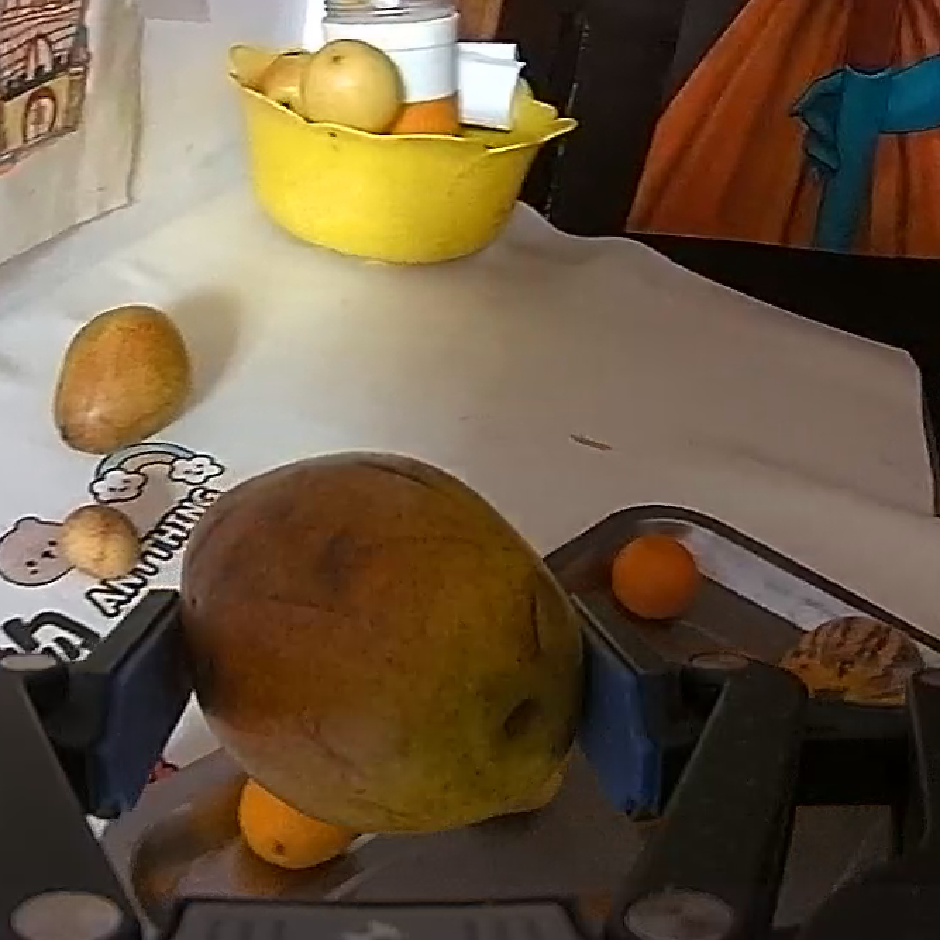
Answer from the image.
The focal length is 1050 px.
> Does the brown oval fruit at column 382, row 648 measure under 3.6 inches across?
yes
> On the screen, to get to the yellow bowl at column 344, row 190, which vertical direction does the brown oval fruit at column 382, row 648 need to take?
up
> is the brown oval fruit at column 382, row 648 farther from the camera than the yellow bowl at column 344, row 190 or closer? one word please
closer
